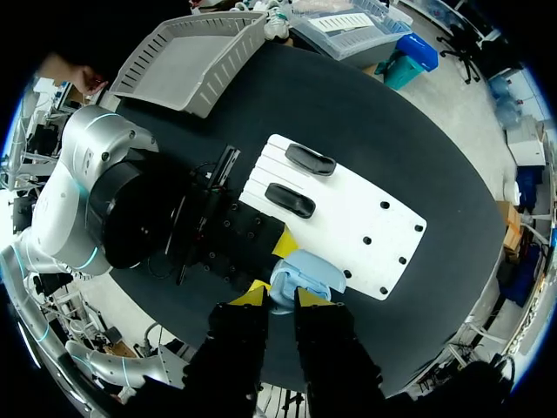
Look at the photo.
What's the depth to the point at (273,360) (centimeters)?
About 31.4 cm.
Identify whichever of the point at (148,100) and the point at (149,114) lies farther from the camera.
The point at (149,114).
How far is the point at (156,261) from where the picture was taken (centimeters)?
About 31.4 cm.
